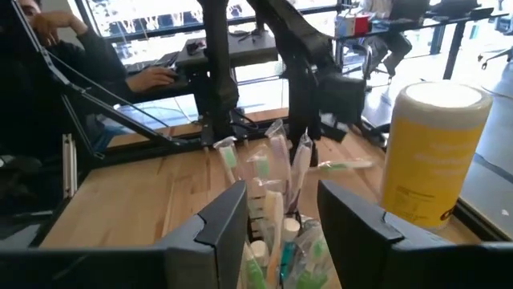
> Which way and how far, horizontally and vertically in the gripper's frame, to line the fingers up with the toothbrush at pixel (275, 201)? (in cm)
0.2 centimeters right, then 8.1 centimeters down.
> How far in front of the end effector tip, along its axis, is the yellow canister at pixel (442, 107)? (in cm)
~20.7 centimeters.
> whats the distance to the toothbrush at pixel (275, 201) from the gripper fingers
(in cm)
~14.0 centimeters.
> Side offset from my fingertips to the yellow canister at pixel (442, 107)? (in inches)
8.1 inches right.
